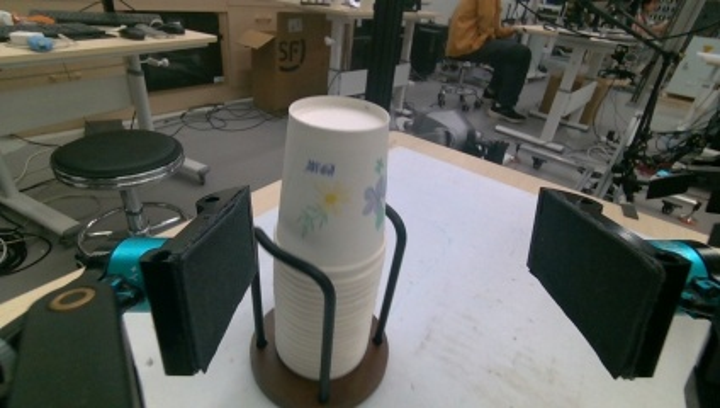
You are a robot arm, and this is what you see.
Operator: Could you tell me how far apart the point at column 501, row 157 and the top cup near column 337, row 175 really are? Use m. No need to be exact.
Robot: 2.0 m
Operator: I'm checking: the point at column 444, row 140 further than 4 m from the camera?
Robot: no
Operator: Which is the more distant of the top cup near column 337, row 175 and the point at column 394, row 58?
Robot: the point at column 394, row 58
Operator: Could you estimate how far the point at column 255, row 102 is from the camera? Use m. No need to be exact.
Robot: 2.7 m
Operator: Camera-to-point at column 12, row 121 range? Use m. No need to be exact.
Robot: 1.3 m
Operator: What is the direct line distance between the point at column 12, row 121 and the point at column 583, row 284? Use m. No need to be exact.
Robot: 1.8 m
